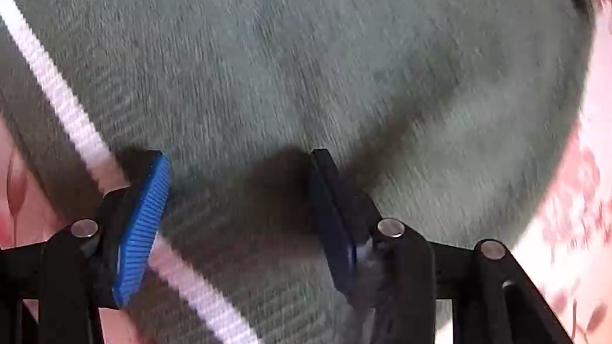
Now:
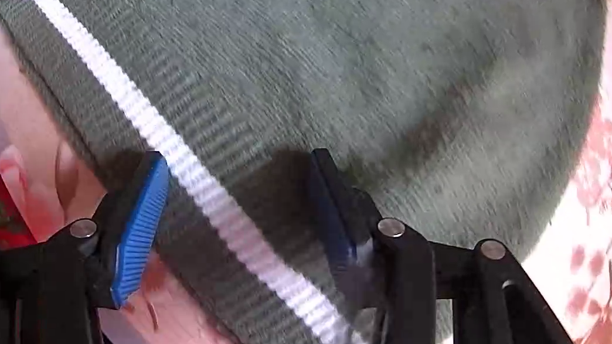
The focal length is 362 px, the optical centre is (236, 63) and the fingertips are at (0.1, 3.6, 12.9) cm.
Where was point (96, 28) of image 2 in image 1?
[49, 38]
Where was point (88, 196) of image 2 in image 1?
[34, 205]
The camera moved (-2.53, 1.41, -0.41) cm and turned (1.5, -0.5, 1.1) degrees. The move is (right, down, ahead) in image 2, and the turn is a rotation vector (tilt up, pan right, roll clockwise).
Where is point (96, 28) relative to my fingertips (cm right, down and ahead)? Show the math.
Same point in image 1: (49, 38)
Lens distortion: too large to triangulate
Depth by eye ≈ 16.9 cm
Right of the camera ≈ -6.9 cm
Down from the camera ≈ -1.7 cm
Offset = (right, down, depth) - fingertips = (-6.9, -1.7, 16.9) - (0.1, 3.6, 12.9) = (-7.0, -5.3, 4.0) cm
Is that point where the fingertips would close? no
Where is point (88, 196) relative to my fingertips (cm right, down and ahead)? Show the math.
Same point in image 1: (34, 205)
Lens distortion: too large to triangulate
Depth by eye ≈ 12.9 cm
Right of the camera ≈ -5.9 cm
Down from the camera ≈ 5.3 cm
Offset = (right, down, depth) - fingertips = (-5.9, 5.3, 12.9) - (0.1, 3.6, 12.9) = (-6.0, 1.7, 0.0) cm
Is that point where the fingertips would close? no
